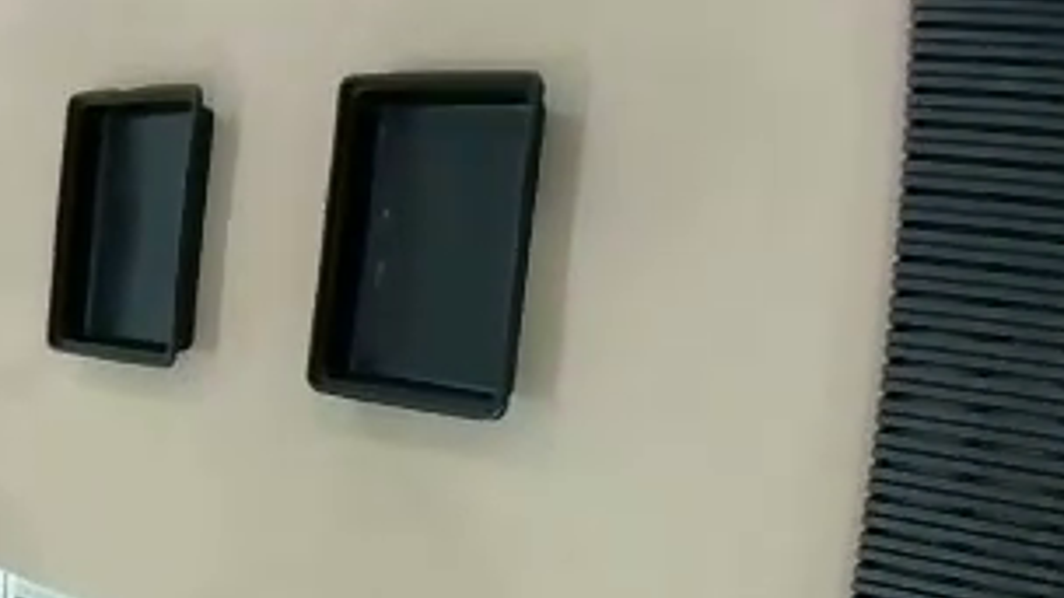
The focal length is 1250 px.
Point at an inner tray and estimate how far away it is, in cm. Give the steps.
Pixel: (435, 155)
Endpoints: (408, 407), (445, 74)
Size in pixels = √((445 - 408)² + (407 - 74)²) = 335 px
True size ≈ 19.0 cm
Depth = focal length · true size / size in pixels = 1250 · 19.0 / 335 = 70.9 cm
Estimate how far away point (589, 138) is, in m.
0.658
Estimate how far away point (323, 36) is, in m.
0.768
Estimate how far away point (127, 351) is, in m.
0.849
